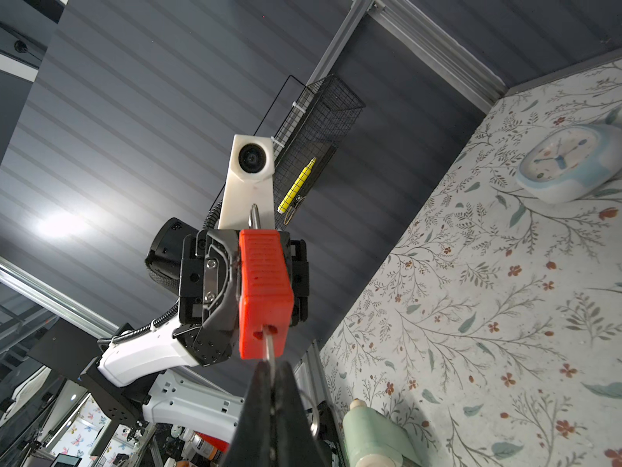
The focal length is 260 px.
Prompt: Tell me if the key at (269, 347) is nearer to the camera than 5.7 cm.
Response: No.

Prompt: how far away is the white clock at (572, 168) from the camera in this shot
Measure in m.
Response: The camera is 0.365 m from the white clock at (572, 168).

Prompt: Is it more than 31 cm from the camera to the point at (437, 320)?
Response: Yes.

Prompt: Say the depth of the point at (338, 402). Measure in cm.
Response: Roughly 54.2 cm from the viewpoint.

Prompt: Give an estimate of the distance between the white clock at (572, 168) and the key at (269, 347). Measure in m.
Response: About 0.437 m.

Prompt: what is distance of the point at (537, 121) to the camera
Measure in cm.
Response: The depth is 51.2 cm.

